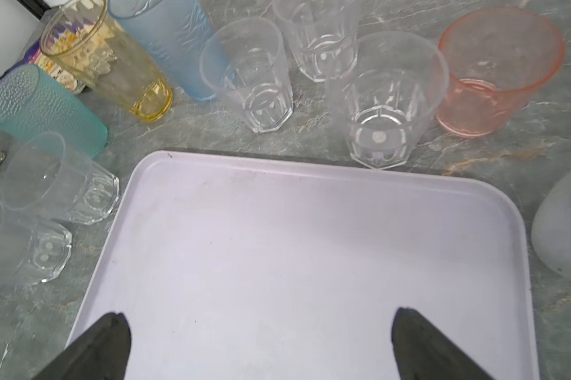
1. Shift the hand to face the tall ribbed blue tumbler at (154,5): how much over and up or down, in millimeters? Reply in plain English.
The move is 97 mm left and 80 mm up.
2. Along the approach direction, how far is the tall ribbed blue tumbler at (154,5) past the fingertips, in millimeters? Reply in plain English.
234 mm in the pointing direction.
